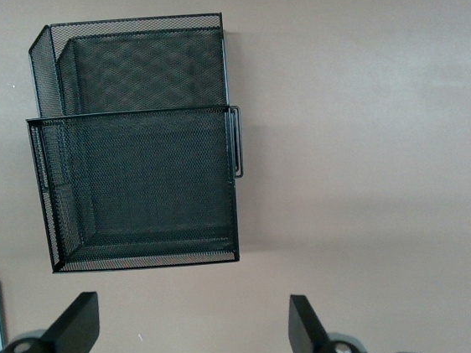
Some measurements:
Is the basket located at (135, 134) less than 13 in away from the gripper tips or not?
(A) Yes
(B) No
(B) No
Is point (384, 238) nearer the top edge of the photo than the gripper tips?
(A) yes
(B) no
(A) yes
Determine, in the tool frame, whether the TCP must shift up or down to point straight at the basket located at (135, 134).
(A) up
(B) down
(A) up
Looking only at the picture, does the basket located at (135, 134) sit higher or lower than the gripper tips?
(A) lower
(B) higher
(B) higher
